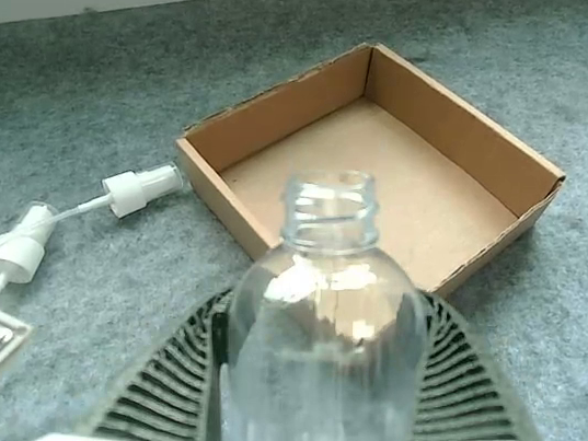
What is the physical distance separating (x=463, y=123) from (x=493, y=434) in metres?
0.251

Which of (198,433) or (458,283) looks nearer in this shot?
(198,433)

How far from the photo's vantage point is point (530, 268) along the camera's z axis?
27.9cm

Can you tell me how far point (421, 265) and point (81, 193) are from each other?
0.209 metres

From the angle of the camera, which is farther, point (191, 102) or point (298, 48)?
point (298, 48)

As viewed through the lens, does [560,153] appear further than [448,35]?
No

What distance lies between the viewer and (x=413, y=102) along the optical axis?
1.069ft

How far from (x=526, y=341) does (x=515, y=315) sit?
0.049ft

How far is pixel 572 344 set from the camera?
0.252m

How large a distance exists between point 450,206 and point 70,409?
0.230 metres

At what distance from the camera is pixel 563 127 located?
34.6cm

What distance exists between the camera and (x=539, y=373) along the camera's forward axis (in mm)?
244

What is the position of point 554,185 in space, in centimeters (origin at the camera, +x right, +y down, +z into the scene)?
(14.5, -1.9, 26.8)

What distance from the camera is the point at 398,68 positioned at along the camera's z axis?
32.2cm

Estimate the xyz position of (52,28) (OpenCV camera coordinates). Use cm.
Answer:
(-19.9, -15.8, 41.5)

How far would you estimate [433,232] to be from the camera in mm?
289

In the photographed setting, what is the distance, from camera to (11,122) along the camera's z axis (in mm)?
350
